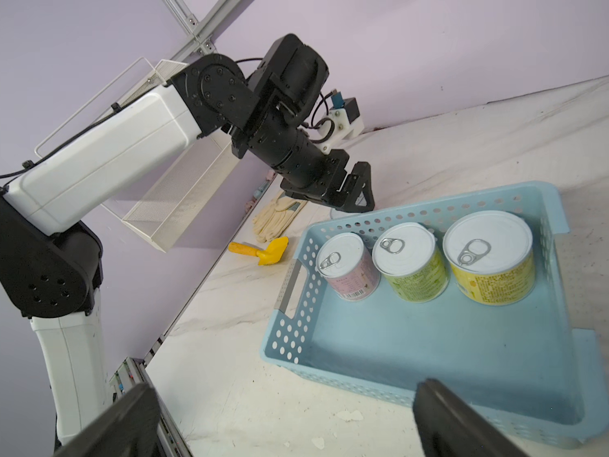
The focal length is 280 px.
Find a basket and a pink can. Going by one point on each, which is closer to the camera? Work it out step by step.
Basket: at (520, 364), depth: about 25.8 cm
Pink can: at (346, 267), depth: about 37.5 cm
Depths: 25.8 < 37.5
Closer: basket
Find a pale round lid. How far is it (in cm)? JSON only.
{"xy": [488, 242], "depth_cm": 28.2}
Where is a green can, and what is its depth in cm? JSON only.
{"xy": [406, 252], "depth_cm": 33.4}
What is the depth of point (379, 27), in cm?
49.4
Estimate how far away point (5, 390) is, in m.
0.58
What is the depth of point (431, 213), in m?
0.34
